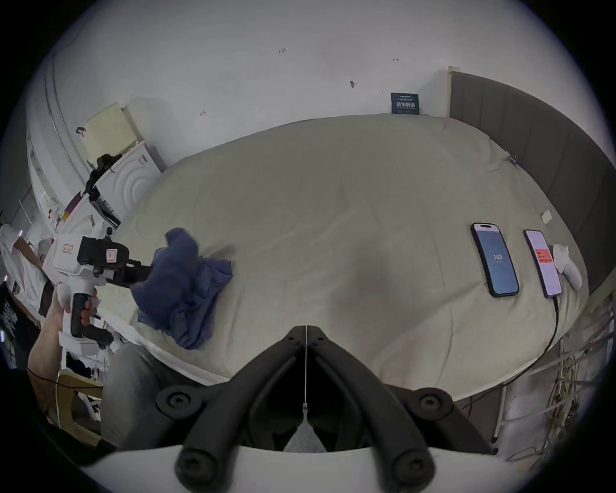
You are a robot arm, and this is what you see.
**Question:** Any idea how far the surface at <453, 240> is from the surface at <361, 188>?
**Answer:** Around 219 mm

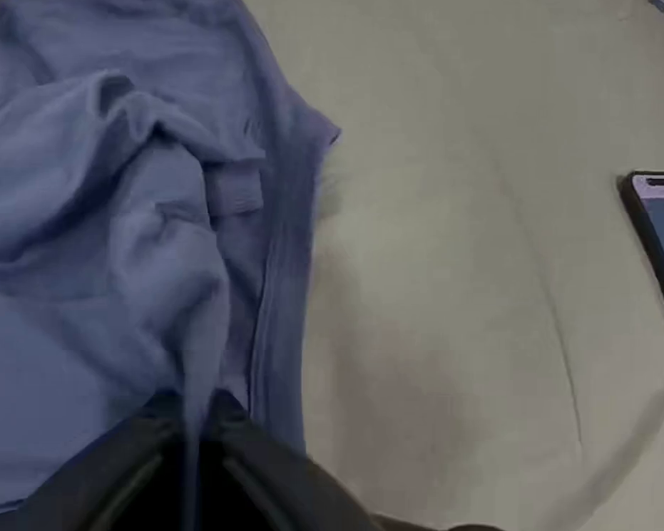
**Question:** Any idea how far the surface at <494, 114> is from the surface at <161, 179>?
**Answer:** Around 185 mm

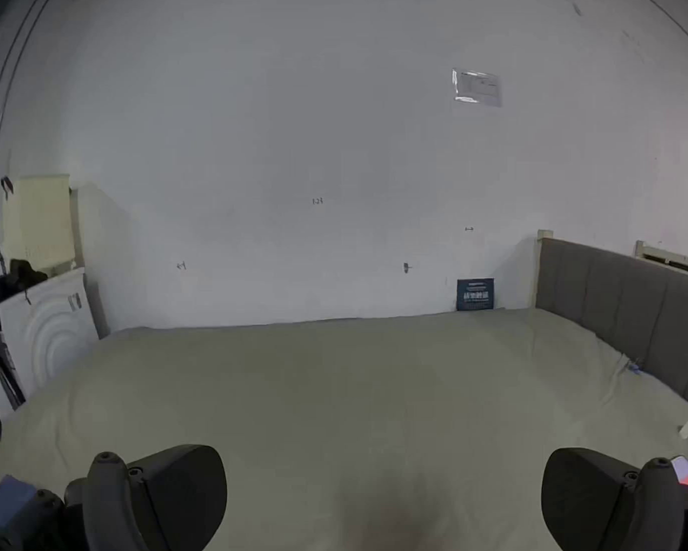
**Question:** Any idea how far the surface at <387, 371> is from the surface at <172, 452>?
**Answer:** Around 679 mm

